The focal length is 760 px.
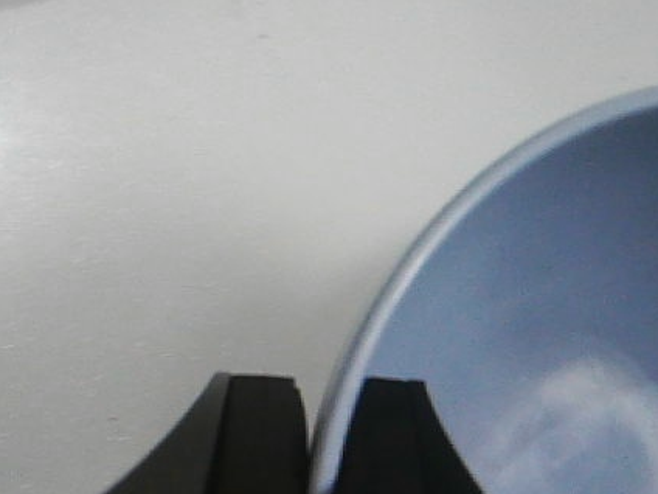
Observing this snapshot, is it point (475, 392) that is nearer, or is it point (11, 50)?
point (475, 392)

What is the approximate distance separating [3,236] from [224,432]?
0.211m

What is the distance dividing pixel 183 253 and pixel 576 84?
19.3cm

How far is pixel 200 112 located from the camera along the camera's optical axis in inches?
12.19

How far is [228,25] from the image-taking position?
32.5 cm

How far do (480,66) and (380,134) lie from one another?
0.196 feet

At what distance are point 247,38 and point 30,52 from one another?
87mm

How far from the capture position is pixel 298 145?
1.030 feet

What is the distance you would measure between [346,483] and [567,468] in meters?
0.089

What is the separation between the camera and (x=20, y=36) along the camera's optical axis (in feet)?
1.001

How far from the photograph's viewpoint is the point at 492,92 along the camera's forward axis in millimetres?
340

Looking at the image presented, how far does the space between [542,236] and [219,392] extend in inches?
2.78

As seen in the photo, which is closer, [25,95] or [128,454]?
[128,454]

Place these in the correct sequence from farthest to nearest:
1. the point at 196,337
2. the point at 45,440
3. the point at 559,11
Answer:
1. the point at 559,11
2. the point at 196,337
3. the point at 45,440

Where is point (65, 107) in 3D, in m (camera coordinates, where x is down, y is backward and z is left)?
(-0.054, -0.299, 0.103)

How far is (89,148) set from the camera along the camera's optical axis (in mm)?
296

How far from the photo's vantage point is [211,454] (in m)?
0.090

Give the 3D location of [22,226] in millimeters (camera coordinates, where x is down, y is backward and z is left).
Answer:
(-8, -281, 113)

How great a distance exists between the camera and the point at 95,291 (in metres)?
0.279

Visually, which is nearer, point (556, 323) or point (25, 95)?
point (556, 323)

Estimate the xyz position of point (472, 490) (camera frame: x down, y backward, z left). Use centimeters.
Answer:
(2.8, -8.9, -1.7)

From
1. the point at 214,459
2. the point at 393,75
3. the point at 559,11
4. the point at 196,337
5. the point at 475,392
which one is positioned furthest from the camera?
the point at 559,11

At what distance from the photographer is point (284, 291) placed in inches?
11.54
